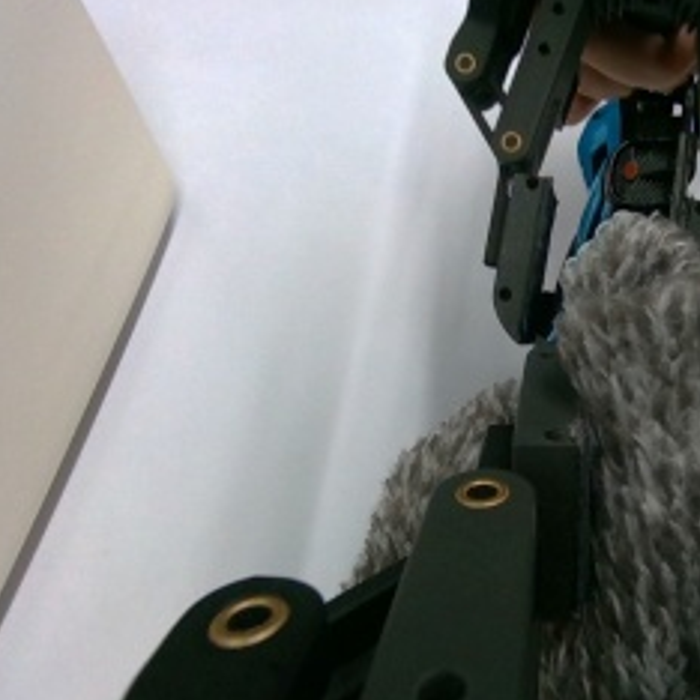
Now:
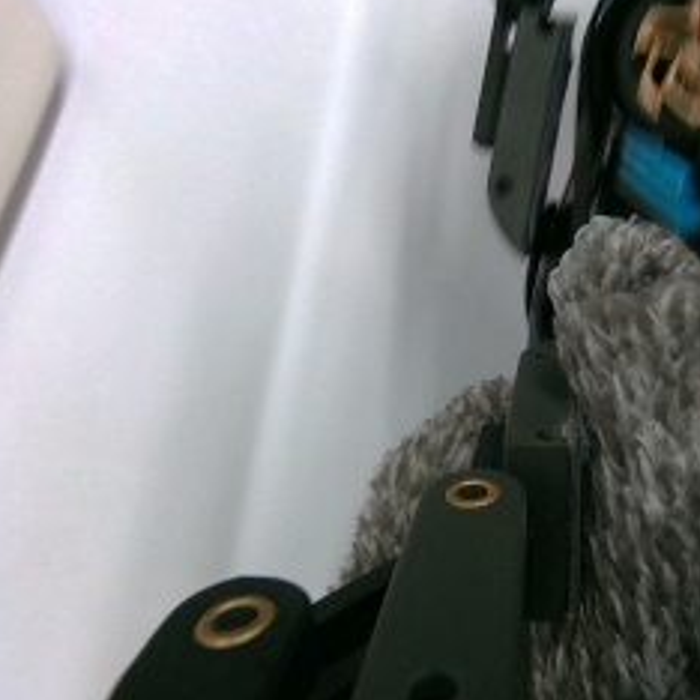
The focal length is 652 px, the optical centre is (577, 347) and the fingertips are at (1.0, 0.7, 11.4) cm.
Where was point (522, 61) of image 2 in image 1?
[516, 206]
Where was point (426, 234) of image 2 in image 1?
[452, 331]
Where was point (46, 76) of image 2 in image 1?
[164, 212]
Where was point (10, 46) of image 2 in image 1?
[143, 193]
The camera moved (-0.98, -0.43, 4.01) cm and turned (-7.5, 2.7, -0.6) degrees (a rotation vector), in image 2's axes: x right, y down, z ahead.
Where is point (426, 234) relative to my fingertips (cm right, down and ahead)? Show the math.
In image 1: (452, 331)
Lens distortion: small
With the camera's turn undone = (452, 331) rotated by (7.5, -2.7, 0.6) degrees = (419, 243)
Shift in y = 243 − 234 = 9 px, too small to triangulate
Depth ≈ 22.4 cm
Right of the camera = (x − centre x) × depth ÷ focal length = (426 − 577) × 22.4 ÷ 652 = -5.2 cm
Down from the camera = (y − centre y) × depth ÷ focal length = (234 − 347) × 22.4 ÷ 652 = -3.9 cm
From the fingertips = (right, down, depth) − fingertips = (-5.2, -3.9, 22.4) − (1.0, 0.7, 11.4) = (-6.2, -4.6, 11.0) cm
Between the fingers? no
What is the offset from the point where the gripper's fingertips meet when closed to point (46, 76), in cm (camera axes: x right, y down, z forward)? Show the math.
In image 1: (164, 212)
Lens distortion: small
With the camera's turn undone = (164, 212) rotated by (7.5, -2.7, 0.6) degrees = (105, 109)
Shift in x = 105 − 46 = 59 px
Pixels from centre = 105 − 577 = -472 px
Depth = (focal length × move right − pixels from centre × move ahead) ÷ shift = (652 × (-0.98) − (-472) × 4.01) ÷ 59 = (-638.96 − (-1892.72)) ÷ 59 = 1253.76 ÷ 59 = 21.3 cm
Right of the camera ≈ -17.6 cm
Down from the camera ≈ -8.9 cm
From the fingertips = (right, down, depth) − fingertips = (-17.6, -8.9, 21.3) − (1.0, 0.7, 11.4) = (-18.6, -9.6, 9.9) cm
Between the fingers? no
